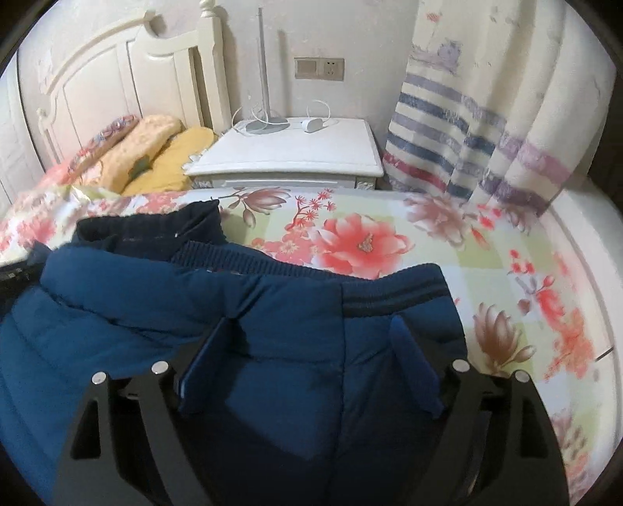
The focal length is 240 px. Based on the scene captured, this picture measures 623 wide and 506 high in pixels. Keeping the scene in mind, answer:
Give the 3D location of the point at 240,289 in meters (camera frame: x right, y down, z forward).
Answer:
(-0.036, 0.017, 0.120)

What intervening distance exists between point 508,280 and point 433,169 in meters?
0.477

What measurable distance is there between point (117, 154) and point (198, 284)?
83.9 centimetres

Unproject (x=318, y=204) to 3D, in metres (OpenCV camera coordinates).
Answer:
(0.008, -0.051, 0.234)

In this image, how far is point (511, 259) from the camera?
0.607ft

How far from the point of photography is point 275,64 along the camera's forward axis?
2.169ft

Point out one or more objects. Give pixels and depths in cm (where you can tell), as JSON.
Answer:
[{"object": "striped curtain", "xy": [467, 129]}, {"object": "white nightstand", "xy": [288, 156], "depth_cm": 60.1}]

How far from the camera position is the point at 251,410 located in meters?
0.088

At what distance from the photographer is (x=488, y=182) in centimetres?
24.3

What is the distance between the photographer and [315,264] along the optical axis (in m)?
0.189

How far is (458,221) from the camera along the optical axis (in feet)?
0.720

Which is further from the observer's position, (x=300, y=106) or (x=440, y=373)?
(x=300, y=106)

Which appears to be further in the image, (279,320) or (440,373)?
(279,320)

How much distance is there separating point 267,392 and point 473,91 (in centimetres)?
62.0

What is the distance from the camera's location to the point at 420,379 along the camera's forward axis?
0.076 m

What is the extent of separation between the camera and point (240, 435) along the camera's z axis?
80 millimetres

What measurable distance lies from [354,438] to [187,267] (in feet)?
0.427

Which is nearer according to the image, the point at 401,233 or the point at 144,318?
the point at 144,318
